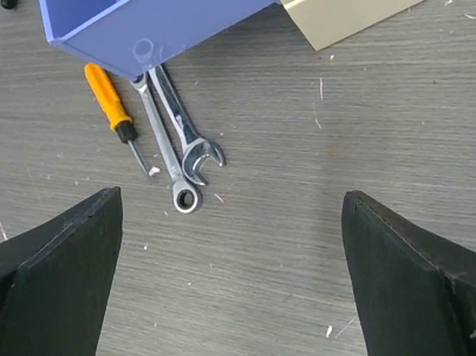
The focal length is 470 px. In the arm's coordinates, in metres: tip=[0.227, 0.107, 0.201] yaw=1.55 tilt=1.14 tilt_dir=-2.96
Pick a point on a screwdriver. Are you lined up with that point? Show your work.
Screwdriver: at (121, 122)
Where the gripper would land, going straight down: (344, 227)
Gap right in the image ≈ -0.179 m
Gap up in the image ≈ 0.090 m
Image right, in the arm's axes = (cos(yaw), sin(yaw)) = (cos(1.55), sin(1.55)) = (0.021, 1.000)
Image up, in the arm's axes = (-sin(yaw), cos(yaw)) = (-1.000, 0.021)
Move = gap right × image right + gap up × image up = -0.179 × (0.021, 1.000) + 0.090 × (-1.000, 0.021) = (-0.094, -0.177) m
Goal = tip + move = (0.227, 0.107) + (-0.094, -0.177) = (0.133, -0.070) m
Distance to move = √((-0.094)² + (-0.177)²) = 0.200 m
Lined up (within 0.02 m)? 0.200 ≥ 0.02, so no
